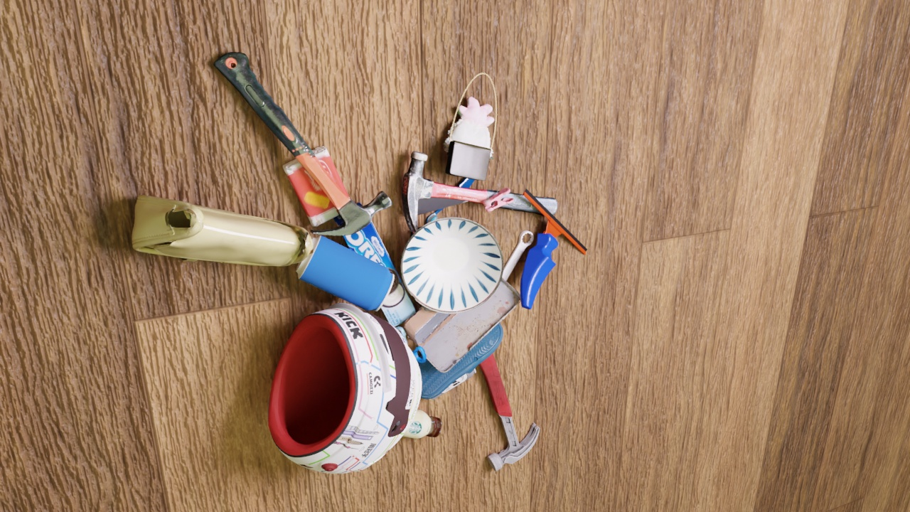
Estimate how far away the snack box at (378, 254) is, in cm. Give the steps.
Edge pixels: (357, 231), (404, 322)
Real size ≈ 18.1 cm
Size in the image = √((404 - 357)² + (322 - 231)²) = 102 px
Focal length ≈ 650 px
Depth = focal length · real size / size in the image = 650 · 18.1 / 102 = 115.3 cm
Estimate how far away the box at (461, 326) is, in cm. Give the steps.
Edge pixels: (425, 359), (506, 282)
Real size ≈ 20.7 cm
Size in the image = √((506 - 425)² + (359 - 282)²) = 112 px
Depth = focal length · real size / size in the image = 650 · 20.7 / 112 = 120.1 cm
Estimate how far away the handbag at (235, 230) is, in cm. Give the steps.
Edge pixels: (133, 222), (309, 251)
Real size ≈ 26.8 cm
Size in the image = √((309 - 133)² + (251 - 222)²) = 178 px
Depth = focal length · real size / size in the image = 650 · 26.8 / 178 = 97.9 cm
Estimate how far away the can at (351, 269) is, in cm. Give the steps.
Edge pixels: (307, 256), (387, 294)
Real size ≈ 14.4 cm
Size in the image = √((387 - 307)² + (294 - 256)²) = 89 px
Depth = focal length · real size / size in the image = 650 · 14.4 / 89 = 105.2 cm
